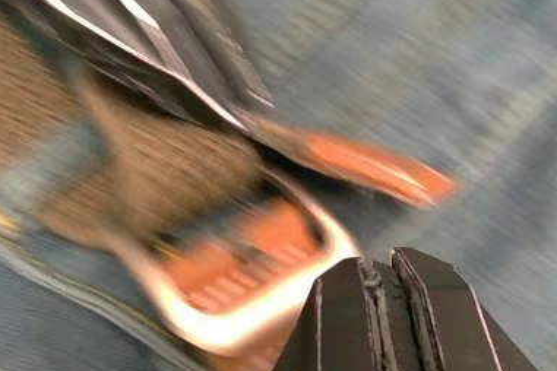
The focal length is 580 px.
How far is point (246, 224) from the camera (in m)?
0.109
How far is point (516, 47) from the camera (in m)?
0.154
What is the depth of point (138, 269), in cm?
10.5
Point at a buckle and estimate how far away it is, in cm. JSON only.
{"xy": [228, 295], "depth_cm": 10.0}
